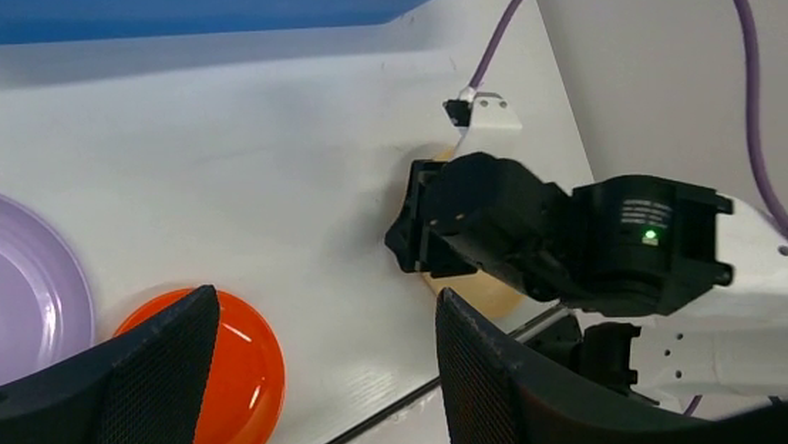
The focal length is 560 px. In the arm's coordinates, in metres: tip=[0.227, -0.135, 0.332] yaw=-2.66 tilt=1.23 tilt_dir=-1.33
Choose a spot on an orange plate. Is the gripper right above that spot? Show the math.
Orange plate: pixel (246, 386)
Spot straight below the gripper: (88, 349)
Offset right in the picture ~ 0.124 m
Offset up in the picture ~ -0.023 m
Picture right, in the arm's axes = (cos(yaw), sin(yaw)) = (cos(-2.66), sin(-2.66)) = (-0.886, -0.463)
Picture up, in the arm's axes = (-sin(yaw), cos(yaw)) = (0.463, -0.886)
Move = offset right * picture right + offset up * picture up = 0.124 * (-0.886, -0.463) + (-0.023) * (0.463, -0.886) = (-0.121, -0.037) m
Target = tip + move = (0.227, -0.135) + (-0.121, -0.037) = (0.106, -0.172) m
Length of the move = sqrt((-0.121)**2 + (-0.037)**2) = 0.127 m
Lined up (within 0.02 m)? 0.127 >= 0.02, so no
